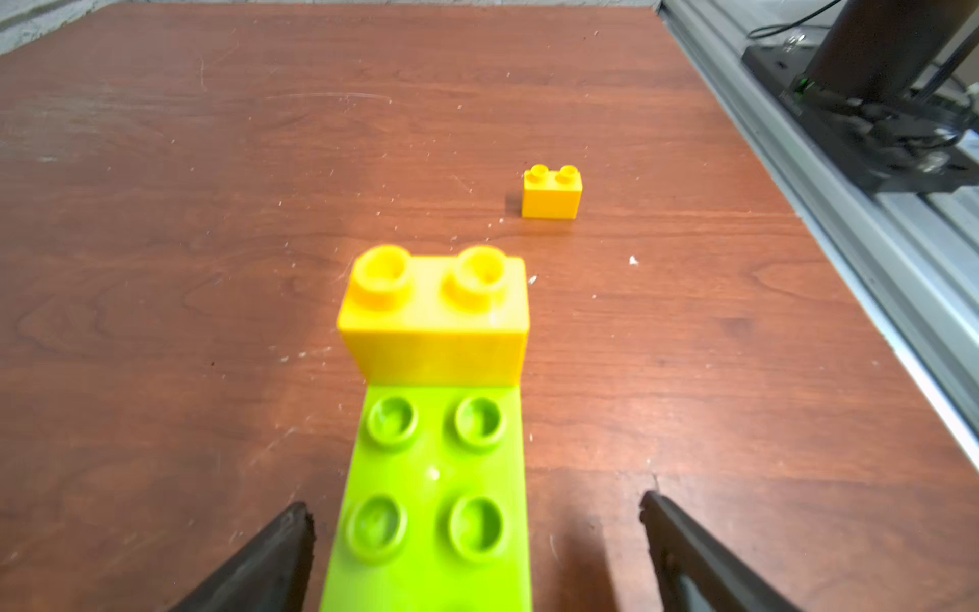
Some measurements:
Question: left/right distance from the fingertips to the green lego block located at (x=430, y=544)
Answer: 10 mm left.

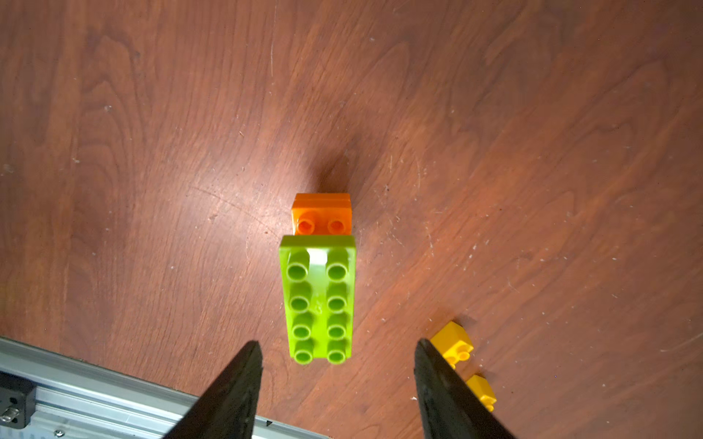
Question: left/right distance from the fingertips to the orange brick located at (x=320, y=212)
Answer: 11 mm left.

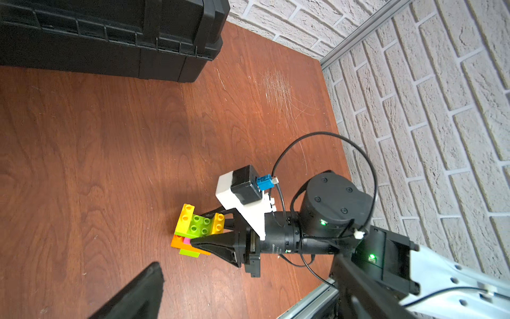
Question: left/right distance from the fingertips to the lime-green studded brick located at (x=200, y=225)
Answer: 82 mm left.

